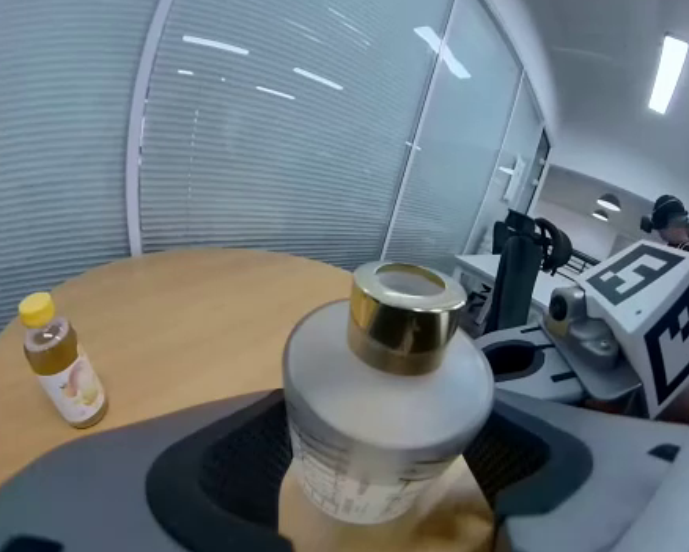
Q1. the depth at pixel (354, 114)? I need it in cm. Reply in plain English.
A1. Pixel (354, 114) appears at a camera distance of 81.8 cm.

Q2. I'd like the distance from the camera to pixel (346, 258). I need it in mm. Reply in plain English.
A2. From the viewpoint of this photo, pixel (346, 258) is 1165 mm away.

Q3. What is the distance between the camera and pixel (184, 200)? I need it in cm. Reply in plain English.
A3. In this image, the depth of pixel (184, 200) is roughly 65.6 cm.

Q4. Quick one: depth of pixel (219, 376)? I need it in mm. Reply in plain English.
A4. The z-distance from the camera to pixel (219, 376) is 341 mm.

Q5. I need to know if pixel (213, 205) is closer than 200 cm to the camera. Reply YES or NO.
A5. YES

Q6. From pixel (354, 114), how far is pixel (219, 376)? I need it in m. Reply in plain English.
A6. The segment joining pixel (354, 114) and pixel (219, 376) has a length of 0.943 m.

